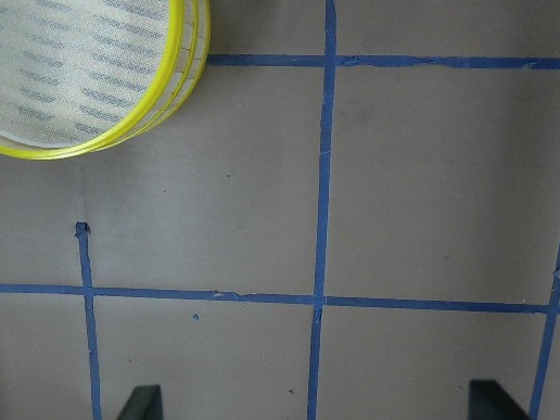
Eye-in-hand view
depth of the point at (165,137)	19.2 inches
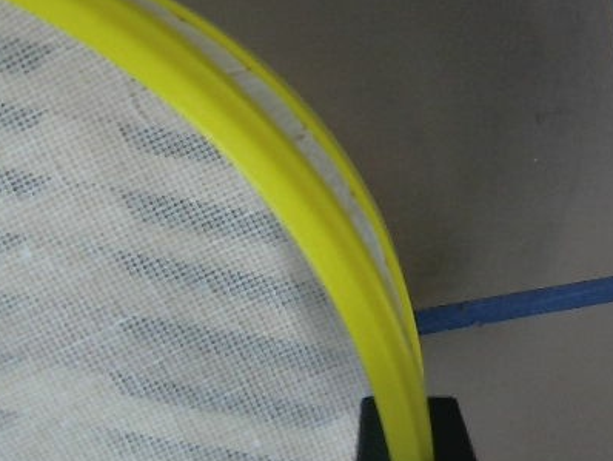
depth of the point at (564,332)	10.5 inches
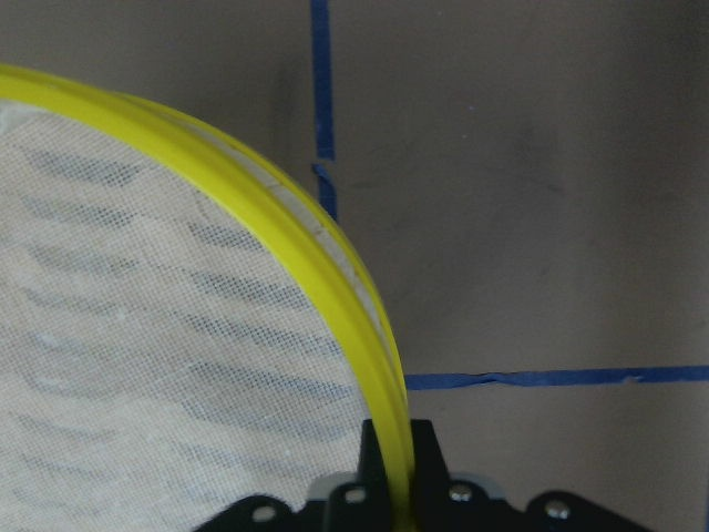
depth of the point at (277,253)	4.5 inches
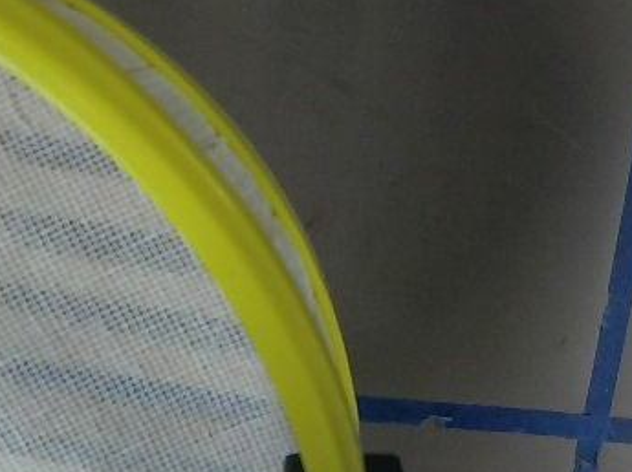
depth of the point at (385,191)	11.5 inches
